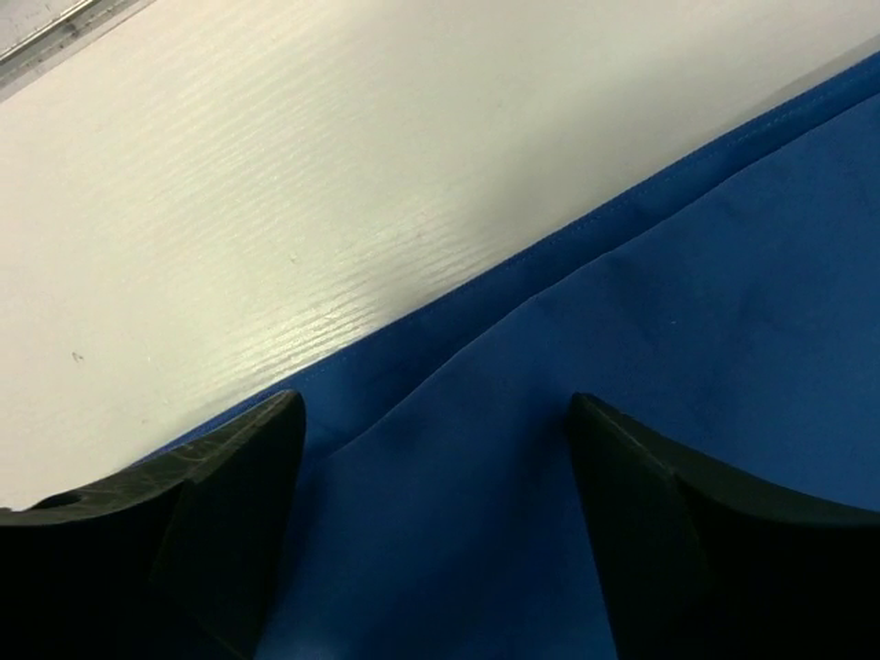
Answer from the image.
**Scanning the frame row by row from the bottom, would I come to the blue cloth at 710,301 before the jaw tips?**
no

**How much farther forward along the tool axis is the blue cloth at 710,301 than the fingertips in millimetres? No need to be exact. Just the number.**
20

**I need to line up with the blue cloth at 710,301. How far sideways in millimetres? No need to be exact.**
79 to the right

